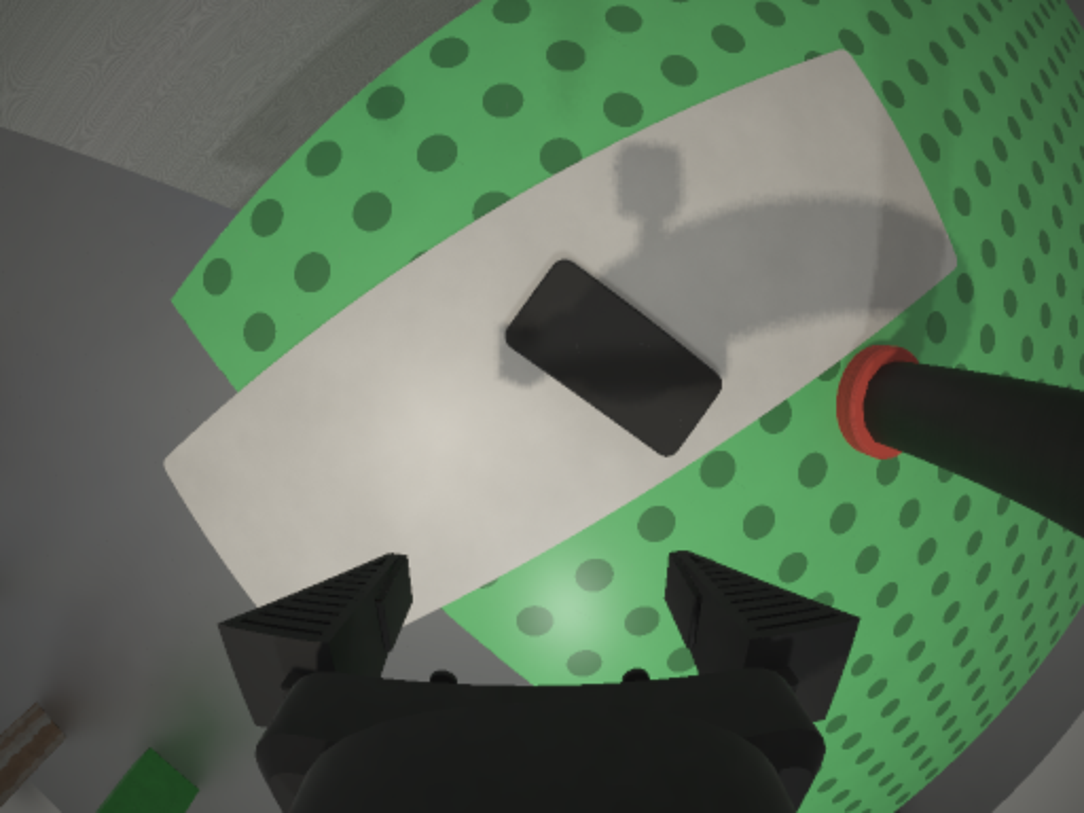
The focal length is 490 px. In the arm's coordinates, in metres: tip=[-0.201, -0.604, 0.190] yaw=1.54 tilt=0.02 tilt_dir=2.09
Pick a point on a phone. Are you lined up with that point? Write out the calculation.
Phone: at (615, 358)
Where the gripper would land: (531, 440)
Error right in the image ≈ 0.054 m
Error up in the image ≈ 0.055 m
Image right, in the arm's axes = (cos(yaw), sin(yaw)) = (cos(1.54), sin(1.54)) = (0.031, 1.000)
Image up, in the arm's axes = (-sin(yaw), cos(yaw)) = (-1.000, 0.031)
Move = error right * image right + error up * image up = 0.054 * (0.031, 1.000) + 0.055 * (-1.000, 0.031) = (-0.053, 0.056) m
New position = tip + move = (-0.201, -0.604) + (-0.053, 0.056) = (-0.254, -0.548) m
Distance to move = sqrt((-0.053)^2 + 0.056^2) = 0.077 m
Lined up (within 0.02 m)? 0.077 >= 0.02, so no
